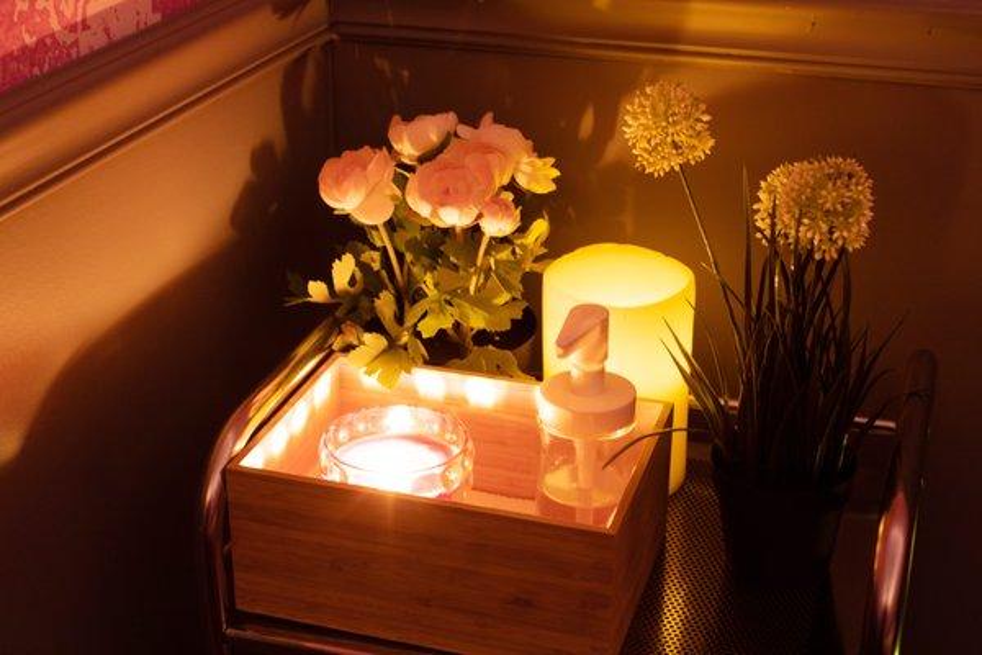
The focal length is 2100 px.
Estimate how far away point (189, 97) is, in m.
1.47
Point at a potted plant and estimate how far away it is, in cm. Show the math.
Location: (774, 347)
Opposite edges: (701, 102), (809, 578)
Span in pixels = sqrt((809 - 701)**2 + (578 - 102)**2) = 488 px
Actual span ~ 33.0 cm
Distance = focal length * actual span / span in pixels = 2100 * 33.0 / 488 = 142.0 cm
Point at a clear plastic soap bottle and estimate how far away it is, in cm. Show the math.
Location: (583, 423)
Opposite edges: (580, 521), (588, 305)
Span in pixels = sqrt((588 - 580)**2 + (521 - 305)**2) = 216 px
Actual span ~ 14.2 cm
Distance = focal length * actual span / span in pixels = 2100 * 14.2 / 216 = 138.1 cm
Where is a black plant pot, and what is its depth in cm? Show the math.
Location: (776, 528)
Opposite edges: (714, 483), (830, 557)
Span in pixels = sqrt((830 - 714)**2 + (557 - 483)**2) = 138 px
Actual span ~ 9.3 cm
Distance = focal length * actual span / span in pixels = 2100 * 9.3 / 138 = 141.5 cm
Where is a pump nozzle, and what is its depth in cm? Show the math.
Location: (585, 347)
Opposite edges: (585, 305), (585, 395)
Span in pixels = 395 - 305 = 90 px
Actual span ~ 5.8 cm
Distance = focal length * actual span / span in pixels = 2100 * 5.8 / 90 = 135.3 cm
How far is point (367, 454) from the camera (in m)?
1.43
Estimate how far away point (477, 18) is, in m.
1.62
